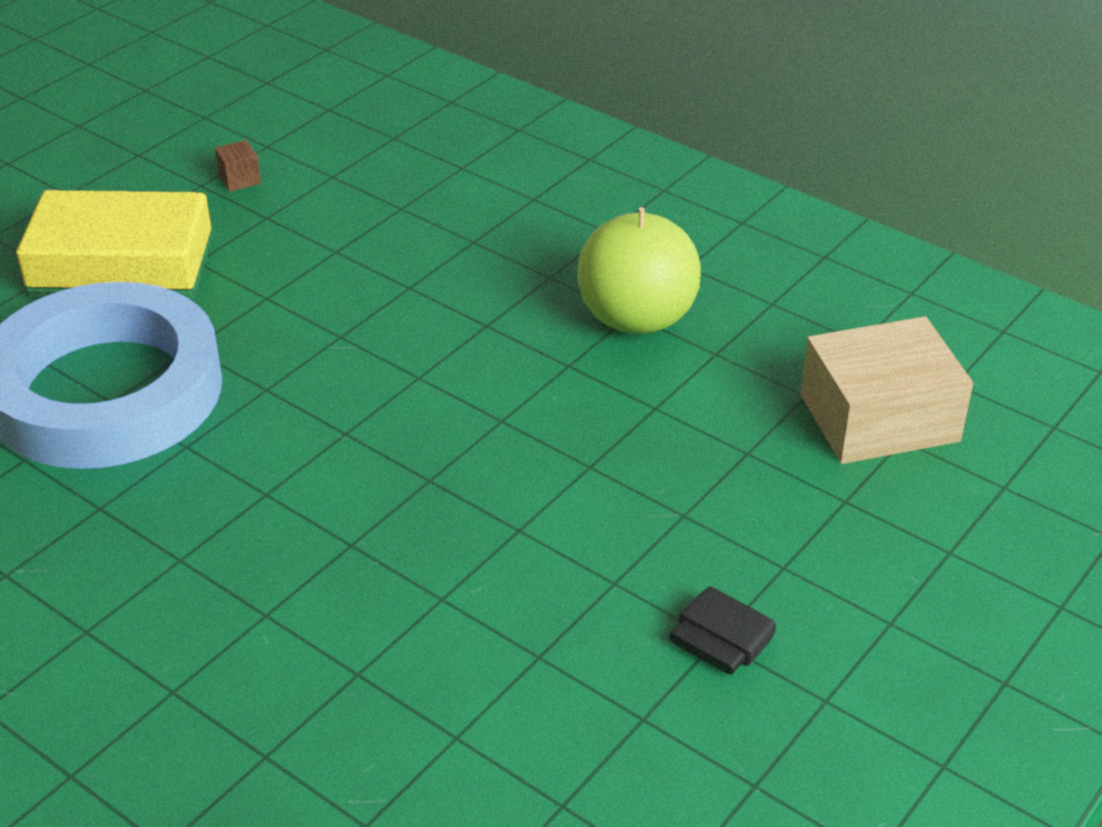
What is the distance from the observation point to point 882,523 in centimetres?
74.8

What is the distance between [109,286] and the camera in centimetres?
84.0

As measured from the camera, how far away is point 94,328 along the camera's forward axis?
0.837 m

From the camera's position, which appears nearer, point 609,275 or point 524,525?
point 524,525

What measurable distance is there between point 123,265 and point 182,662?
253 mm

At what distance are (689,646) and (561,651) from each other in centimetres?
5.2

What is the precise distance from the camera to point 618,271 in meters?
0.813

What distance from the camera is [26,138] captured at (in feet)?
3.245

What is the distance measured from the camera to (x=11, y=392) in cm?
77.8

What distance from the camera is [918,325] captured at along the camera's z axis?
0.797 metres

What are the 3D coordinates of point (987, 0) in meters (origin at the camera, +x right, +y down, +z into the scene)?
(0.259, -0.245, 1.002)

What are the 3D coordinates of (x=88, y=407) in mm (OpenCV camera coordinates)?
(-210, -3, 770)

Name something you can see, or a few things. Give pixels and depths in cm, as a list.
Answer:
- plug (723,630): 68.6 cm

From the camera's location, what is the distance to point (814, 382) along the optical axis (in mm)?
793

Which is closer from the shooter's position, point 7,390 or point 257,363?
point 7,390

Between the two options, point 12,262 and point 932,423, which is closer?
point 932,423

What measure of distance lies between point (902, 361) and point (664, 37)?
46.9cm

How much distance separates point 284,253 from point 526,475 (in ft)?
0.714
